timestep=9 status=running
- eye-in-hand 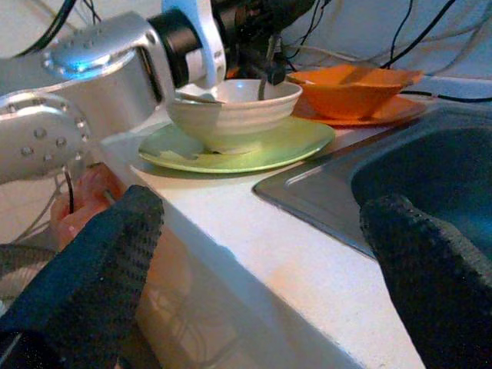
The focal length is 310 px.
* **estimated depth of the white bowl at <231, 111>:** 28 centimetres
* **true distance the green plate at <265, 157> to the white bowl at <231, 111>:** 6 centimetres
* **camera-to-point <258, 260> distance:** 19 centimetres
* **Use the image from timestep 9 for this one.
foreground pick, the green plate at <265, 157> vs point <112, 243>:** point <112, 243>
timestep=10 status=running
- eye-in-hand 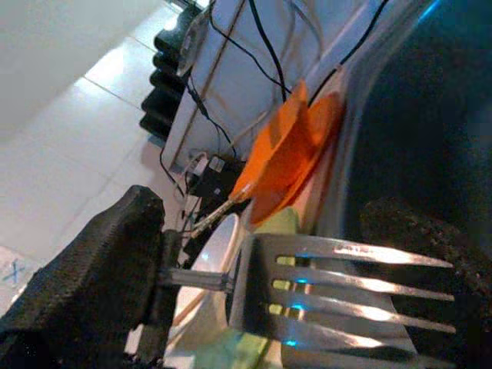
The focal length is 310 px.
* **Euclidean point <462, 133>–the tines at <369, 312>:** 36 centimetres
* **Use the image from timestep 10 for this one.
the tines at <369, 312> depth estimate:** 7 centimetres
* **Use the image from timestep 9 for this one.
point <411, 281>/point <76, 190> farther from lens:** point <76, 190>
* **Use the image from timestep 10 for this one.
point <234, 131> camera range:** 71 centimetres
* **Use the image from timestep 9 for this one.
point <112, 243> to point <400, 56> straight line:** 57 centimetres
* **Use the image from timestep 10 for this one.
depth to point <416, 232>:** 8 centimetres
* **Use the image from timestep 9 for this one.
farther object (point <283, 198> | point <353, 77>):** point <353, 77>
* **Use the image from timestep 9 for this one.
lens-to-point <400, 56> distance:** 51 centimetres
